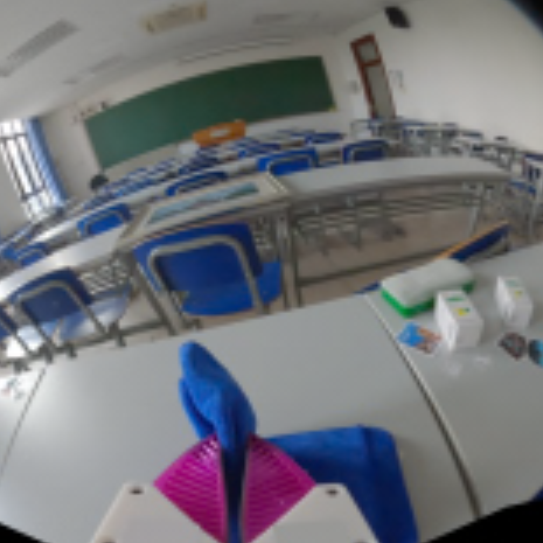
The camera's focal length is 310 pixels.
(1) Find a green chalkboard. Give the pixel, then the depth in metres.
Solution: <208, 103>, 5.91 m
(2) Point to a green-and-white box.
Solution: <425, 285>
(3) Find a blue towel and give the pixel.
Solution: <334, 471>
(4) How much distance separates the camera from the white table seen at <106, 418>, in metres? Reply in plain English.
Solution: The depth is 0.34 m.
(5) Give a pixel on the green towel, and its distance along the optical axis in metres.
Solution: This photo doesn't show any green towel.
